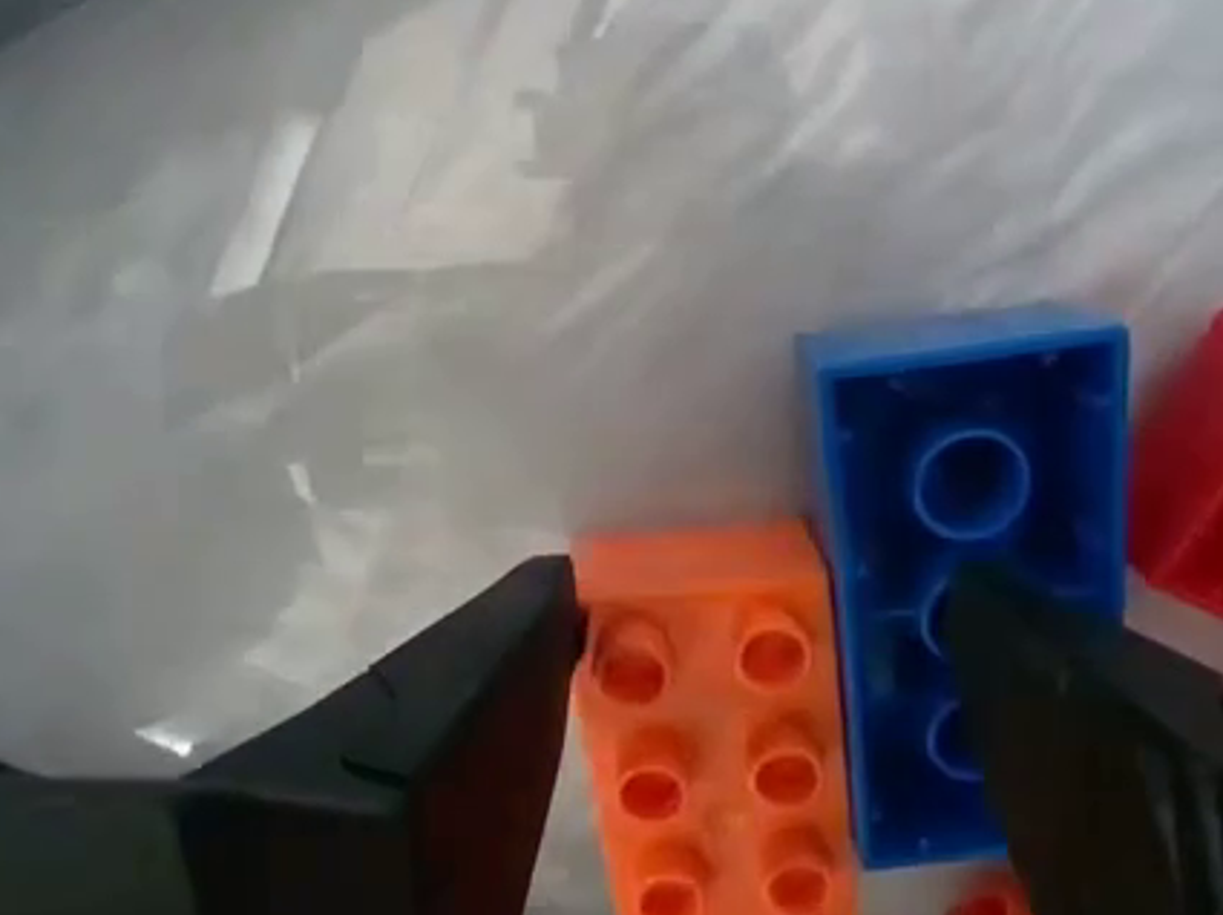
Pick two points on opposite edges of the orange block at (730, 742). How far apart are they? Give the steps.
True span ~ 3.0 cm
Edge pixels: (588, 754), (841, 734)
Span in the image = sqrt((841 - 588)**2 + (754 - 734)**2) = 254 px
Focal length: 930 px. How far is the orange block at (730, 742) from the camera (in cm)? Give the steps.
Depth = focal length * true span / span in the image = 930 * 3.0 / 254 = 11.0 cm
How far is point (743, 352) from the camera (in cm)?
11.2
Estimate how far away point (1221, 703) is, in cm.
6.9
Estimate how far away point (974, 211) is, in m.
0.106
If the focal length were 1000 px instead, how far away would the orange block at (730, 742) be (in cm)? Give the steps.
Depth = focal length * true span / span in the image = 1000 * 3.0 / 254 = 11.8 cm
